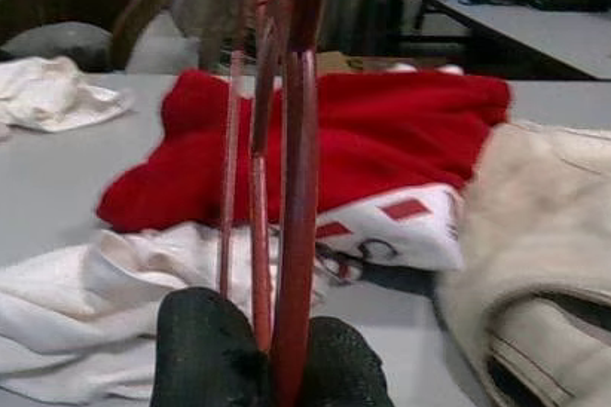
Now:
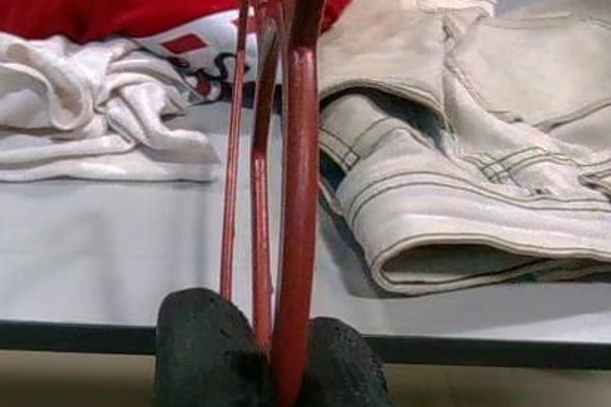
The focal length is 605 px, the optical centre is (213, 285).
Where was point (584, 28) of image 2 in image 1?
out of view
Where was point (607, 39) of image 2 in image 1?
out of view
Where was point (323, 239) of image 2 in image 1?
out of view
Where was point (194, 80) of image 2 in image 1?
[334, 265]
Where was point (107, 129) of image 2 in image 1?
hidden
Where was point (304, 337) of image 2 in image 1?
on the gripper
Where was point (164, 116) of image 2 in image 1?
hidden
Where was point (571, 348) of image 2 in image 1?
out of view
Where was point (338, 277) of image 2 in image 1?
out of view
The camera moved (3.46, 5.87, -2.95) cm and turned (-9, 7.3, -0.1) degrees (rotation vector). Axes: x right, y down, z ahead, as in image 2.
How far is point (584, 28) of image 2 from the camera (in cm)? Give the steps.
Same point in image 1: out of view, so can't triangulate
Depth by eye ≈ 40.7 cm
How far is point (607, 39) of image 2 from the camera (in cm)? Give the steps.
Same point in image 1: out of view, so can't triangulate
Depth by eye ≈ 39.1 cm
